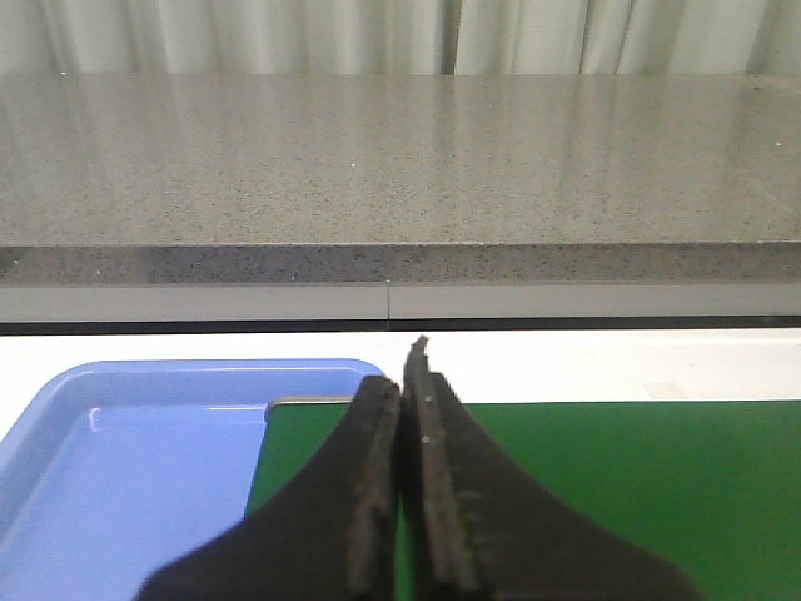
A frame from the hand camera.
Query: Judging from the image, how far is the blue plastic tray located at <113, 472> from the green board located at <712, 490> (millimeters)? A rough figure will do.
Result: 383
